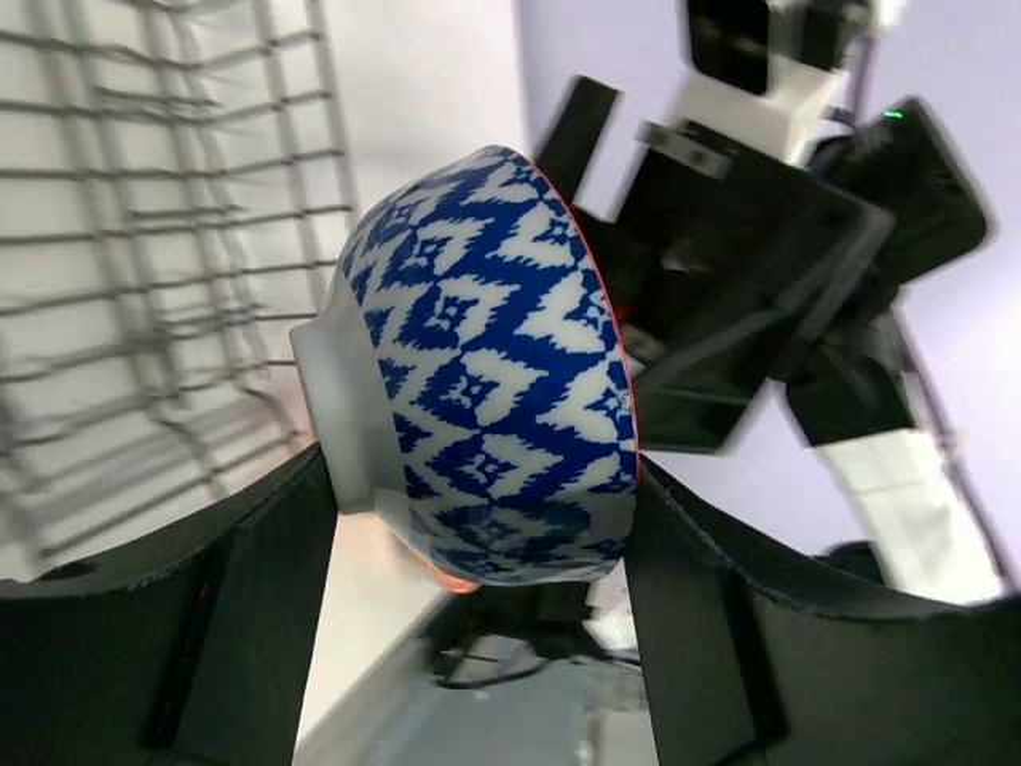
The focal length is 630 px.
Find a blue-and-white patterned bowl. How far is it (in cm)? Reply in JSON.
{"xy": [469, 270], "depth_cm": 11.8}
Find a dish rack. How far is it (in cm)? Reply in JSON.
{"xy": [179, 200], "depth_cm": 34.9}
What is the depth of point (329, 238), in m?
0.465
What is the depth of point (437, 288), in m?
0.119
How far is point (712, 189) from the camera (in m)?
0.235
